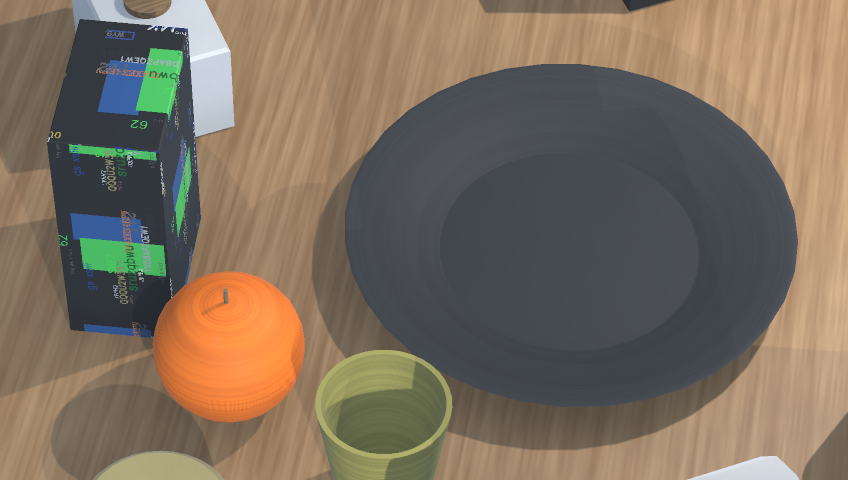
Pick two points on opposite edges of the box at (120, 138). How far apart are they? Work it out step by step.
Physical span: about 18.4 cm
Opposite edges: (113, 22), (134, 335)
Apparent span = sqrt((134 - 113)^2 + (335 - 22)^2) = 314 px
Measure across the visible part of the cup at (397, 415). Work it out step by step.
Physical span: about 7.0 cm
Opposite edges: (317, 415), (450, 415)
Apparent span = 450 - 317 = 133 px
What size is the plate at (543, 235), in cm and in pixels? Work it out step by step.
Physical span: about 26.2 cm
Opposite edges: (345, 235), (796, 235)
Apparent span = 796 - 345 = 451 px
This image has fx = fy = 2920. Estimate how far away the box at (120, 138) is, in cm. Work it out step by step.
Distance = focal length * physical span / apparent span = 2920 * 18.4 / 314 = 171.1 cm
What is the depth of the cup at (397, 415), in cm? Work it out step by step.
Distance = focal length * physical span / apparent span = 2920 * 7.0 / 133 = 153.7 cm
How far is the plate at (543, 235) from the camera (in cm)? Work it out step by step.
Distance = focal length * physical span / apparent span = 2920 * 26.2 / 451 = 169.6 cm
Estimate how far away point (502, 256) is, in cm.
170.4
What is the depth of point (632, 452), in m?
1.62
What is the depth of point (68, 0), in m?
1.84
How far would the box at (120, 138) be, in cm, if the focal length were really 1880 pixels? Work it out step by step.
Distance = focal length * physical span / apparent span = 1880 * 18.4 / 314 = 110.2 cm
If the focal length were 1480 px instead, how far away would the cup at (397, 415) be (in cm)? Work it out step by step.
Distance = focal length * physical span / apparent span = 1480 * 7.0 / 133 = 77.9 cm
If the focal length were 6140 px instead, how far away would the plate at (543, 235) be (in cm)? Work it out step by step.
Distance = focal length * physical span / apparent span = 6140 * 26.2 / 451 = 356.7 cm
